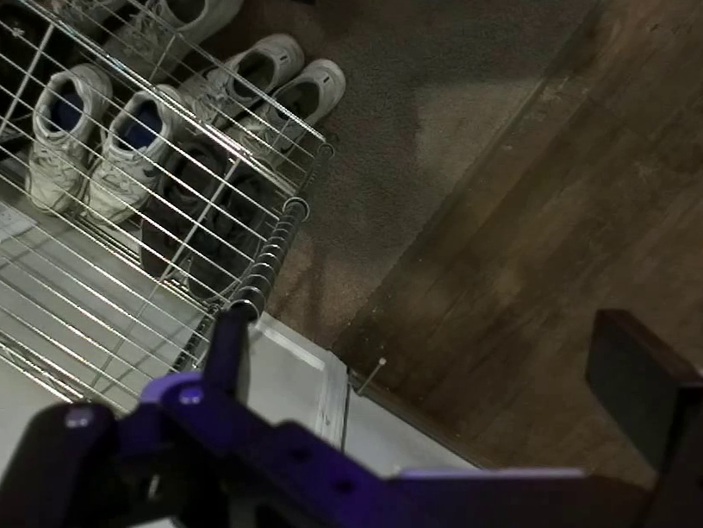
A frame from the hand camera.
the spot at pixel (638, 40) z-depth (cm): 110.9
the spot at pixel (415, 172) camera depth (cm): 119.3
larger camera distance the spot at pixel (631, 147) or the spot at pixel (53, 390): spot at pixel (631, 147)
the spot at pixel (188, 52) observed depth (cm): 109.1
